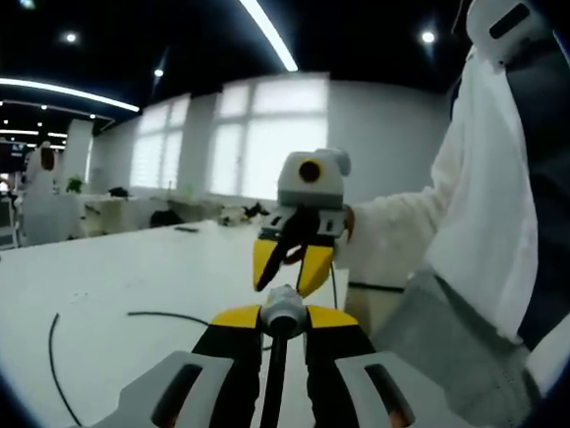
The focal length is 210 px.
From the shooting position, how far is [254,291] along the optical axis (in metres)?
0.59

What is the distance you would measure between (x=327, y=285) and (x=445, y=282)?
53.5 centimetres

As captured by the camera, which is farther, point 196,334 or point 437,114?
point 437,114

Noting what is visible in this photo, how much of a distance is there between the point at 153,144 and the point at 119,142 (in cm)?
149.1

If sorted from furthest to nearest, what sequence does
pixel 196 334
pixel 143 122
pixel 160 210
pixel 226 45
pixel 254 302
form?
pixel 143 122 > pixel 226 45 > pixel 160 210 > pixel 254 302 > pixel 196 334

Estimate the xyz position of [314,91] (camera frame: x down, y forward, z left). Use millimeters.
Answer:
(-1553, 2308, -388)

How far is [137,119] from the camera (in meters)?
3.25

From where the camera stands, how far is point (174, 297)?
47.5 cm

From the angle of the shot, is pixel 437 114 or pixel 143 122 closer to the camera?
pixel 437 114

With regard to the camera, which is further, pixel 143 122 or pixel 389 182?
pixel 143 122

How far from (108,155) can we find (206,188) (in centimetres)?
348.4

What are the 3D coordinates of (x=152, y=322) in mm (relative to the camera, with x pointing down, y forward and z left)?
(242, 347, 292)

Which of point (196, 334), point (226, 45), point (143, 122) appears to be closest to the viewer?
point (196, 334)

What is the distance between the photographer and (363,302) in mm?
2070

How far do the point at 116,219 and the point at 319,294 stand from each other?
3.44 m

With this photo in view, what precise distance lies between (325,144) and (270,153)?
698mm

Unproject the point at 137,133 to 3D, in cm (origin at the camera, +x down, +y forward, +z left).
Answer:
(-165.8, 324.8, 304.4)

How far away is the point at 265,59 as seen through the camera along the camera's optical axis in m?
2.40

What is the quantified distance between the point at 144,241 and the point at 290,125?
2145 mm

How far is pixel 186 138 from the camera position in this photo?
2890 millimetres

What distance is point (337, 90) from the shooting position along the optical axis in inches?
87.07

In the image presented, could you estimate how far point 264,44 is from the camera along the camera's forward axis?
6.862 feet

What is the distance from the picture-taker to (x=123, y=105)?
255.5 cm
